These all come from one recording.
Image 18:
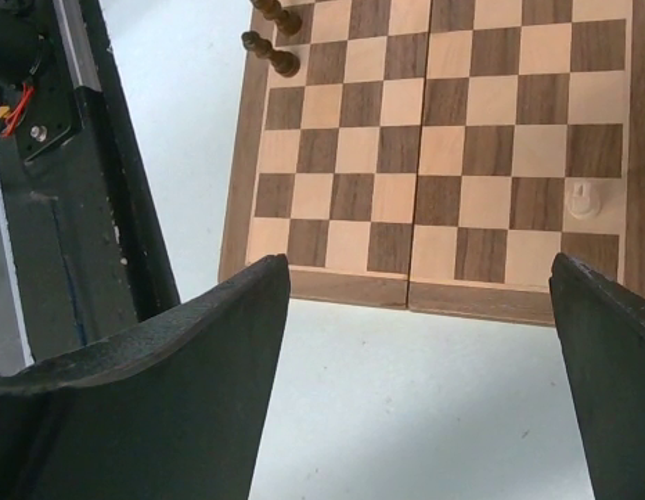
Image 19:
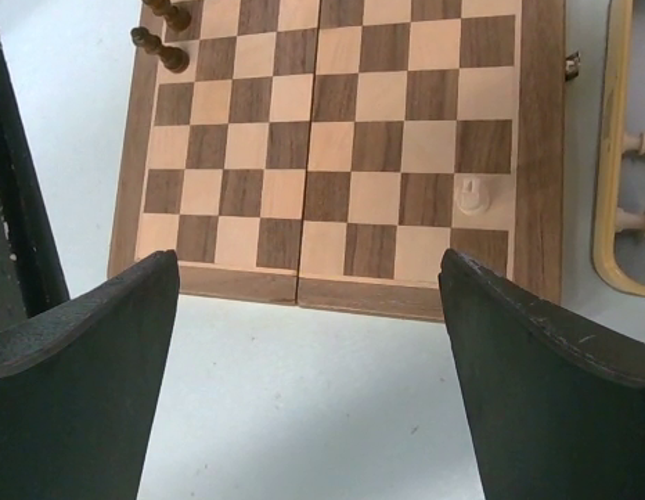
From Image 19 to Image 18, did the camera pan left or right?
Left

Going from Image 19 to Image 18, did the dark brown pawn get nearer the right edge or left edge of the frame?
Right edge

